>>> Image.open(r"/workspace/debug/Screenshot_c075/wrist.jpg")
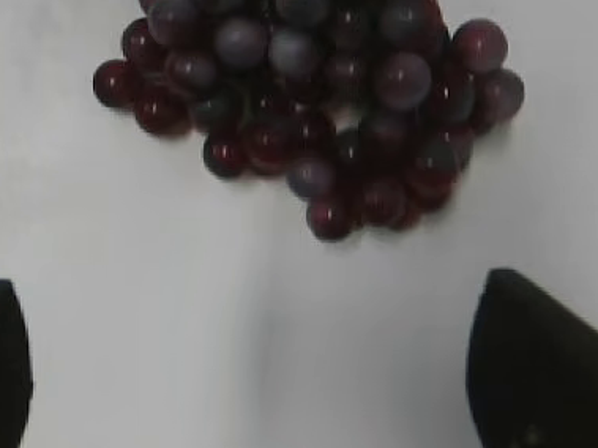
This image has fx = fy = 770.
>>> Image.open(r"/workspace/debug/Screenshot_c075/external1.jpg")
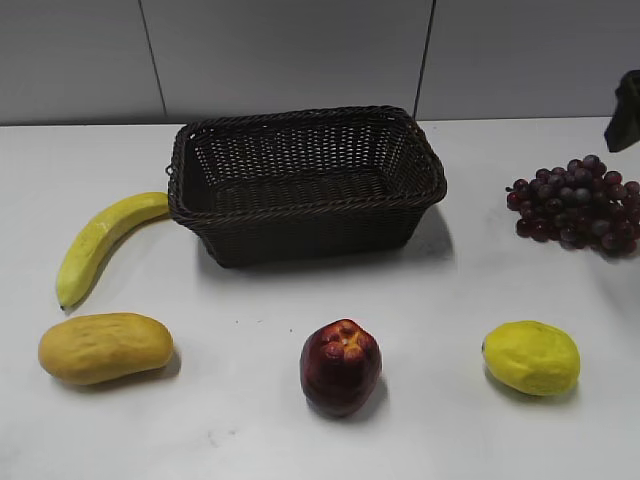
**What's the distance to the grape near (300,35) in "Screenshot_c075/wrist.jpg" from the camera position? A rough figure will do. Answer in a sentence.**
The camera is separated from the grape near (300,35) in "Screenshot_c075/wrist.jpg" by 24cm.

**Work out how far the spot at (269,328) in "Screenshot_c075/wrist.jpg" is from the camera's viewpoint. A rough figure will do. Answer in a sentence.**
From the lens, the spot at (269,328) in "Screenshot_c075/wrist.jpg" is about 27cm away.

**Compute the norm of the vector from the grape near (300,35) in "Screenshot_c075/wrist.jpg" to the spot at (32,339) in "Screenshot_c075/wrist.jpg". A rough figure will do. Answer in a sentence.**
The estimated distance from the spot at (32,339) in "Screenshot_c075/wrist.jpg" to the grape near (300,35) in "Screenshot_c075/wrist.jpg" is 14cm.

